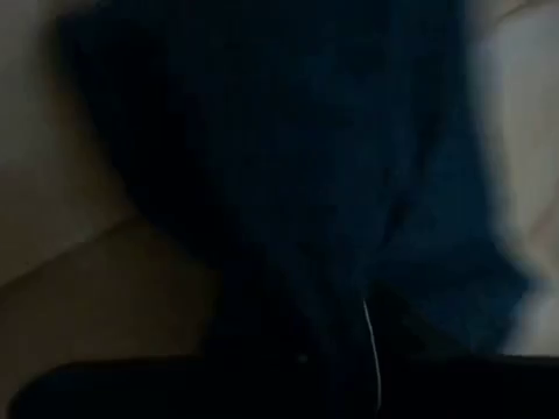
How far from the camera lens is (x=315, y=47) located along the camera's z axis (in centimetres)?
13.3

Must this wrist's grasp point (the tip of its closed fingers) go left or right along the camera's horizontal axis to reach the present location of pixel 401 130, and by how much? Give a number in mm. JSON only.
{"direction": "right", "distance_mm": 36}

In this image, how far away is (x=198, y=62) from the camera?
10.8 centimetres

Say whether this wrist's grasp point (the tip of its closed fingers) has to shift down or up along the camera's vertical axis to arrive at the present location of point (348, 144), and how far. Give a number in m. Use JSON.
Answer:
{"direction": "up", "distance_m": 0.044}

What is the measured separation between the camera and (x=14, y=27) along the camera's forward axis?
8.5 cm

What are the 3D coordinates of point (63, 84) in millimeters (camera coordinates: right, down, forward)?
(-50, -29, 90)

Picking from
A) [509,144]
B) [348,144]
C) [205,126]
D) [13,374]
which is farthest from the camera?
[509,144]

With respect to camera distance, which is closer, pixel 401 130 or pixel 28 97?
pixel 28 97

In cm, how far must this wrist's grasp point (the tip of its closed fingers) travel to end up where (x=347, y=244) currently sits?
3.1

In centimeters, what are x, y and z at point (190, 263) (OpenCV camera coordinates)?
(-2.5, 1.5, 10.7)

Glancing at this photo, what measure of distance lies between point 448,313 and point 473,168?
0.081m

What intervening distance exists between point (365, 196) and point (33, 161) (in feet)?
0.346

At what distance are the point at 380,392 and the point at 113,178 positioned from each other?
7.8 centimetres

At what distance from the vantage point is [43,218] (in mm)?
87

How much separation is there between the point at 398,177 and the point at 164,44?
0.104 metres

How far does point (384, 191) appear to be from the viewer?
0.500ft

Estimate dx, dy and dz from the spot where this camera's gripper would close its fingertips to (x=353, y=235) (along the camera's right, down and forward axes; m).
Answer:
(0.011, -0.011, 0.031)

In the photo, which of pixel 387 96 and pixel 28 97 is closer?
pixel 28 97

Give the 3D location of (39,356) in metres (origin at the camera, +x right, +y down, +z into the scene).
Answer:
(-0.053, 0.032, 0.085)

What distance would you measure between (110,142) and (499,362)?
0.093 meters

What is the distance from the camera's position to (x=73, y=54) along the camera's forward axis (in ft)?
0.301

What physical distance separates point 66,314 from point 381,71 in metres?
0.138

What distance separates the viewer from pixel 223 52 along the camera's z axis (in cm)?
11.3

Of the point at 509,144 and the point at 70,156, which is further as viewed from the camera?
the point at 509,144

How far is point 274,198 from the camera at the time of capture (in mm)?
120

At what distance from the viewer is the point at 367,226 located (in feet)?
0.475

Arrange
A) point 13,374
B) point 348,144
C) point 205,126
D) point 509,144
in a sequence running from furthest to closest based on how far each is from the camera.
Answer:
point 509,144, point 348,144, point 205,126, point 13,374
